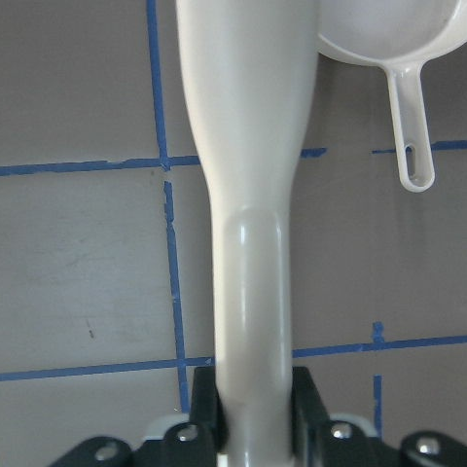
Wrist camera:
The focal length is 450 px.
[request] What's the grasp width for the handle located at (413, 146) (cm)?
[reply] about 3.2 cm
[request] Compute the real length of the handle located at (413, 146). Give it in cm.
[reply] about 12.6 cm
